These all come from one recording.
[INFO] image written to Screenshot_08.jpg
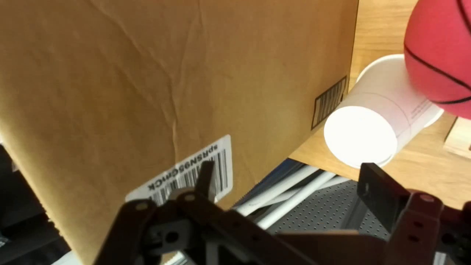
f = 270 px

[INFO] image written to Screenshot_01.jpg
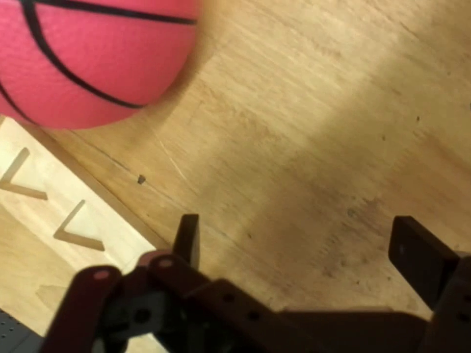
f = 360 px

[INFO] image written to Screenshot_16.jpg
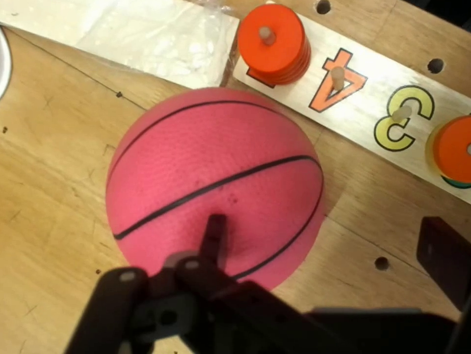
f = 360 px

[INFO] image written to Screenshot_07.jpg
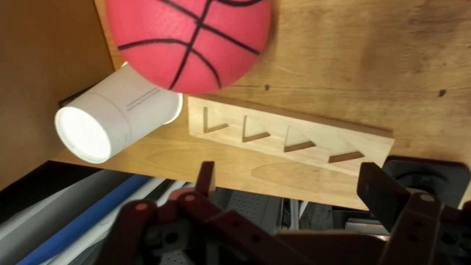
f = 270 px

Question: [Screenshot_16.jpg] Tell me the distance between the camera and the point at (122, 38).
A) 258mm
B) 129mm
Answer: A

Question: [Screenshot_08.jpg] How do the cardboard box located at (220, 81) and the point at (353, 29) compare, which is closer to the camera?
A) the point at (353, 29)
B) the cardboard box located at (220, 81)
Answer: B

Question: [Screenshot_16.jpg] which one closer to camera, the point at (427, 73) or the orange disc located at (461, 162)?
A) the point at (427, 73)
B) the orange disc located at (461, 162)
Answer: B

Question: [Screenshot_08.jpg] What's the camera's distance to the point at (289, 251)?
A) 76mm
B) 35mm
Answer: A

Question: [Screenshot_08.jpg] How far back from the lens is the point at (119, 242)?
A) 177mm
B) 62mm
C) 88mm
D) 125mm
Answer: C

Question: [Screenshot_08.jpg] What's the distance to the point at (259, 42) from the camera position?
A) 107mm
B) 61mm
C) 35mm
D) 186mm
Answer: D

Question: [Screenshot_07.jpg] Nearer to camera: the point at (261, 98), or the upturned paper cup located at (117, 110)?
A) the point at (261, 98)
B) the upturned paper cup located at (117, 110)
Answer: B

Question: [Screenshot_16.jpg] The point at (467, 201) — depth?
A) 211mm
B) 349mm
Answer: A

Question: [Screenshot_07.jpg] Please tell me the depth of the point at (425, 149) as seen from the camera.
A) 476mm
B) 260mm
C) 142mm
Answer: B

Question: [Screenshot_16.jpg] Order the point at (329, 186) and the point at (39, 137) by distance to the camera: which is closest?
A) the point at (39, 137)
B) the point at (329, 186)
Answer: B

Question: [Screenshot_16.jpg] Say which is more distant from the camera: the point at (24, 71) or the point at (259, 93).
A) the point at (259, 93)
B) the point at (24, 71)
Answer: B

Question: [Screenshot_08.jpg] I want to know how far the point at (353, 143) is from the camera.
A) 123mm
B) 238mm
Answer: B

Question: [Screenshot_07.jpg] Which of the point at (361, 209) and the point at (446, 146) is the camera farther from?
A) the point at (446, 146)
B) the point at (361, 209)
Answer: B

